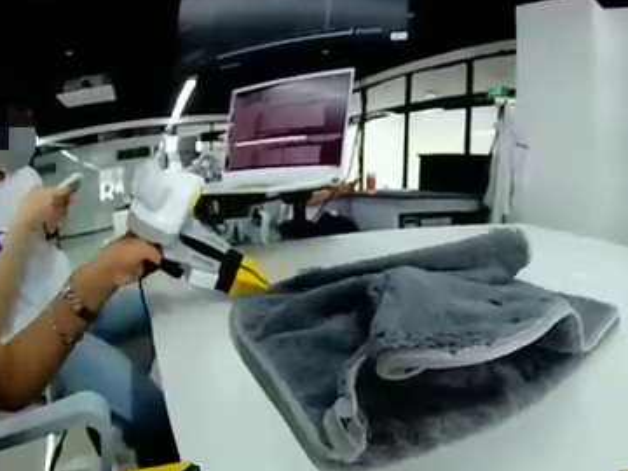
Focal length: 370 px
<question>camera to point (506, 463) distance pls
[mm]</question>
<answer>136 mm or so.</answer>
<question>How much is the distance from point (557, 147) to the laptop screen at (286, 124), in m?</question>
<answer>Around 2.358 m.</answer>
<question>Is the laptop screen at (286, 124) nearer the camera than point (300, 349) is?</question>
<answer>Nope.</answer>
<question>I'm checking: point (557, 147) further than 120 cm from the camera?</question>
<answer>Yep.</answer>
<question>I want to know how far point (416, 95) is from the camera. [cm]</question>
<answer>The camera is 446.9 cm from point (416, 95).</answer>
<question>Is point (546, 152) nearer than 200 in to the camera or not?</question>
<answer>Yep.</answer>
